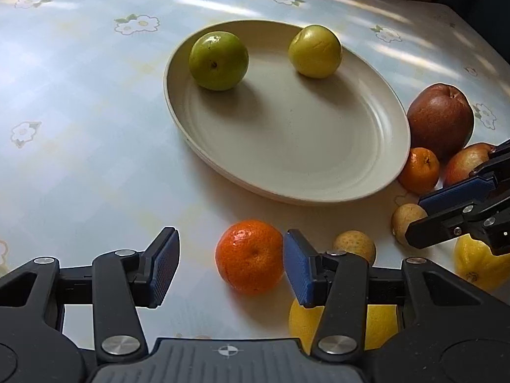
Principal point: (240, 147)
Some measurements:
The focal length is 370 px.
Write the position of the green apple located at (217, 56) relative to the camera as x, y, z, in cm, using the axes x right, y down, z forward.
[-0.9, -6.7, 26.4]
